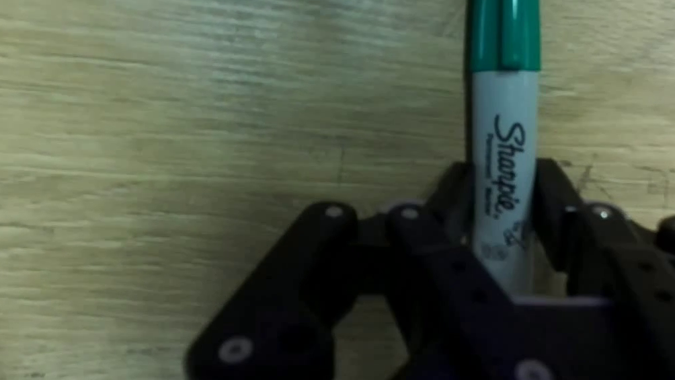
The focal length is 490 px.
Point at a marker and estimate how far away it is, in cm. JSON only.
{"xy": [504, 32], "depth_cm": 15.3}
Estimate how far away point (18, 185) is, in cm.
14.7
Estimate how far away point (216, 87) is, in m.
0.157
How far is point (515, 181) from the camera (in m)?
0.153
